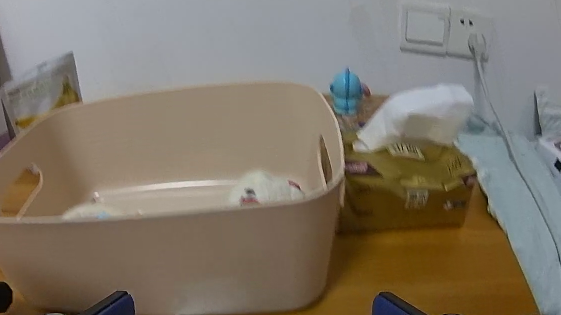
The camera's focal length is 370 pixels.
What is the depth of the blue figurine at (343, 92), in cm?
55.0
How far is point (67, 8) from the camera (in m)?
0.552
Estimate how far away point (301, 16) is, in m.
0.543
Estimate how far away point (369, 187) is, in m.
0.305
